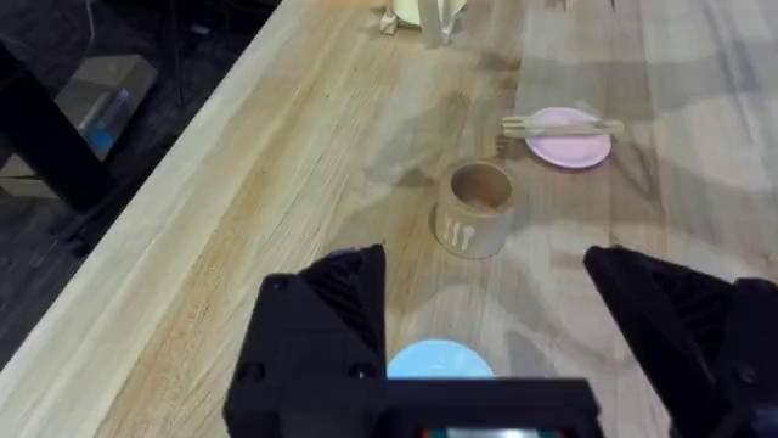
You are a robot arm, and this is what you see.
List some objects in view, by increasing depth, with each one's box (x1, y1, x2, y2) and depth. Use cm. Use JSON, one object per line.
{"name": "light blue plate", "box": [387, 339, 495, 378], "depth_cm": 30.0}
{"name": "wooden cup", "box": [435, 159, 517, 259], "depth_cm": 35.3}
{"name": "pink plate", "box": [526, 107, 611, 169], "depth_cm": 41.2}
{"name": "wooden tongs", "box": [502, 116, 624, 139], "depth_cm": 42.0}

